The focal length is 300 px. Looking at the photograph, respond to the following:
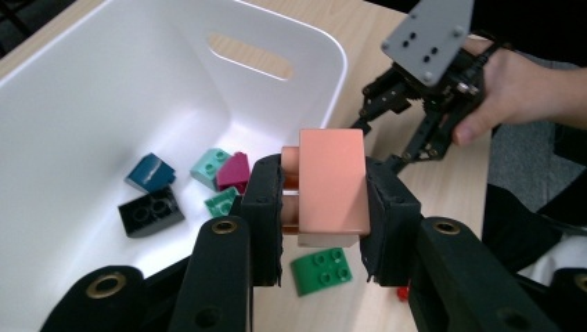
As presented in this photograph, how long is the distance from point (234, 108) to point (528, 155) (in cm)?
126.5

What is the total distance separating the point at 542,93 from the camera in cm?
25.6

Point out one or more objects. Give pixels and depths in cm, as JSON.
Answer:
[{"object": "green brick", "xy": [320, 269], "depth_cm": 26.0}, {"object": "salmon-pink brick", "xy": [332, 177], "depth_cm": 9.4}, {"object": "white bin", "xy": [89, 89], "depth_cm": 22.9}]

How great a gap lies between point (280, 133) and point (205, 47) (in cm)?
11.3

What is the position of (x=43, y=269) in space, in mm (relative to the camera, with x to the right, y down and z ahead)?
(-201, 84, 240)

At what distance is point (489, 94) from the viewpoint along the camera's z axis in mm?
248

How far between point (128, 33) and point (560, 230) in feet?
1.76

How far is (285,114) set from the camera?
0.30m

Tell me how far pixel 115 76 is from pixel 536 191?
4.340 feet

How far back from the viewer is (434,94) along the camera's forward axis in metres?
0.25

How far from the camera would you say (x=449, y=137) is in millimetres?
249

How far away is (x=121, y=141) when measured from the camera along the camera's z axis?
28.0 centimetres

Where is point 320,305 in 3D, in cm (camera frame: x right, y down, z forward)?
(2.5, 12.4, 26.4)

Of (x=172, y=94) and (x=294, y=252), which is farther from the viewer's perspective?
(x=172, y=94)

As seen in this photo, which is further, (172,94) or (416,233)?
(172,94)

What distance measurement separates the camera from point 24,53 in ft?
1.27

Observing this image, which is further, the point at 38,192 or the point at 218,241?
the point at 38,192

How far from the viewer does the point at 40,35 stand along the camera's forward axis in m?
0.40
